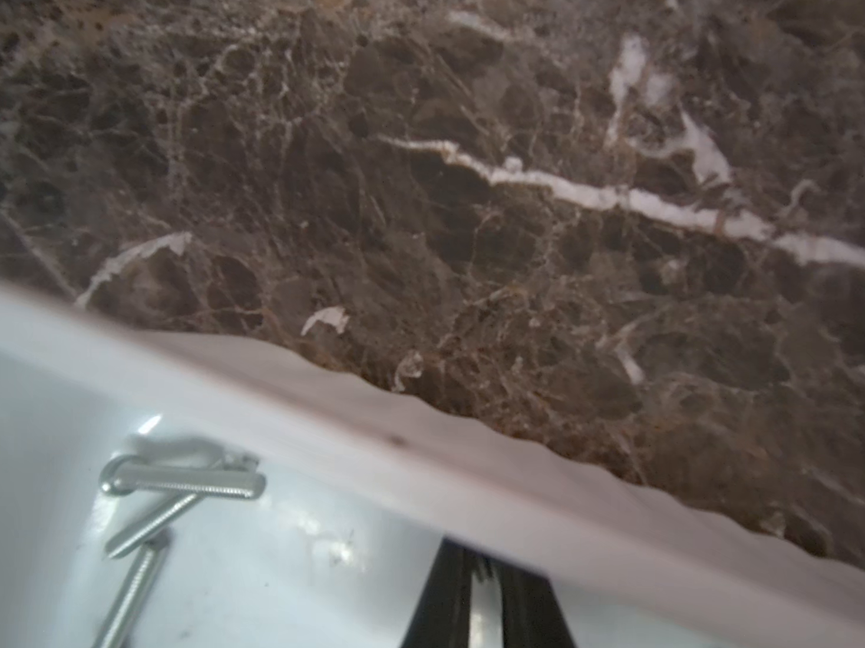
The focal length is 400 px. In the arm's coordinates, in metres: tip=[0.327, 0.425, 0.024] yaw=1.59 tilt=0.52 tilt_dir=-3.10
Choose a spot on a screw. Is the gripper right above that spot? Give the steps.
Screw: at (126, 475)
Going straight down, the gripper lands at: (483, 526)
Offset right in the picture ≈ -0.087 m
Offset up in the picture ≈ 0.015 m
Picture right, in the arm's axes = (cos(yaw), sin(yaw)) = (cos(1.59), sin(1.59)) = (-0.019, 1.000)
Picture up, in the arm's axes = (-sin(yaw), cos(yaw)) = (-1.000, -0.019)
Move = offset right × picture right + offset up × picture up = -0.087 × (-0.019, 1.000) + 0.015 × (-1.000, -0.019) = (-0.013, -0.087) m
New position = tip + move = (0.327, 0.425) + (-0.013, -0.087) = (0.314, 0.338) m
Length of the move = √((-0.013)² + (-0.087)²) = 0.088 m
Lined up (within 0.02 m)? 0.088 ≥ 0.02, so no
